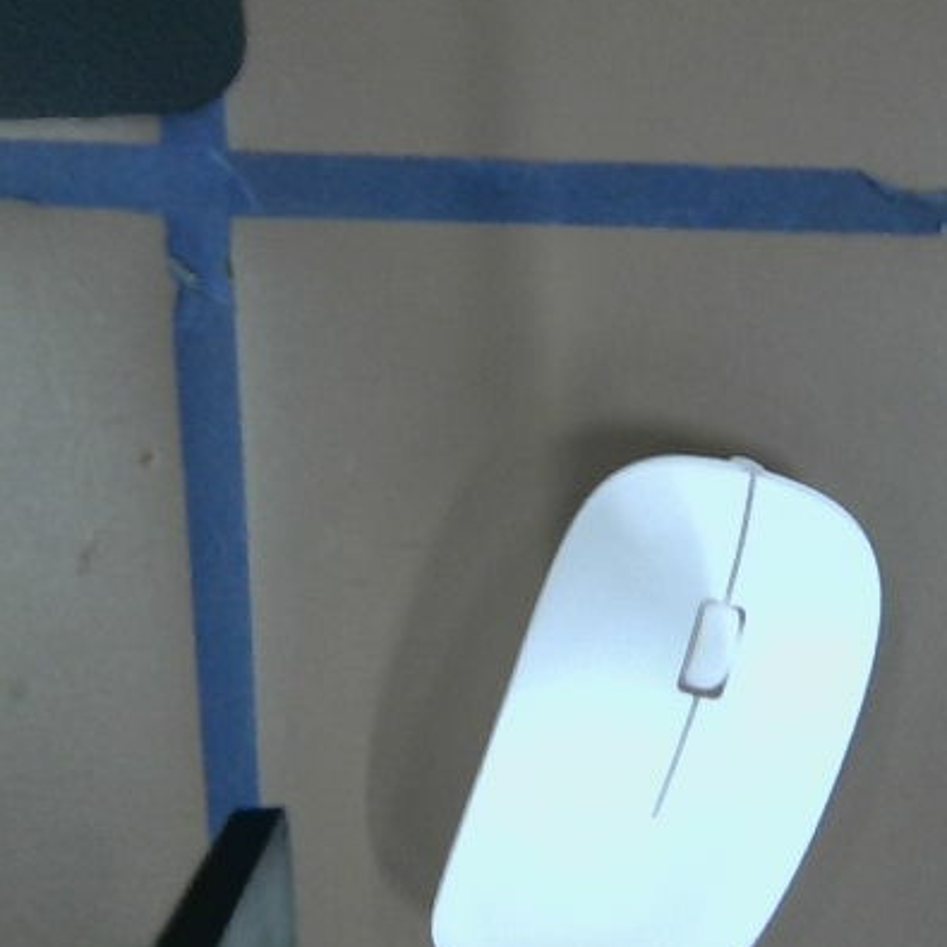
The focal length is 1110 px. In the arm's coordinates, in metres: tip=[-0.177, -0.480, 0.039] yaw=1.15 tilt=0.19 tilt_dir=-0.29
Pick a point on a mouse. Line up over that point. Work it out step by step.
Mouse: at (648, 797)
Spot straight below the gripper: (611, 747)
Gap right in the picture ≈ 0.005 m
Gap up in the picture ≈ -0.010 m
Picture right, in the arm's axes = (cos(yaw), sin(yaw)) = (cos(1.15), sin(1.15)) = (0.408, 0.913)
Picture up, in the arm's axes = (-sin(yaw), cos(yaw)) = (-0.913, 0.408)
Move = gap right × picture right + gap up × picture up = 0.005 × (0.408, 0.913) + (-0.010) × (-0.913, 0.408) = (0.011, 0.000) m
New position = tip + move = (-0.177, -0.480) + (0.011, 0.000) = (-0.166, -0.480) m
Distance to move = √(0.011² + 0.000²) = 0.011 m
Already lined up (within 0.02 m)? 0.011 < 0.02, so yes
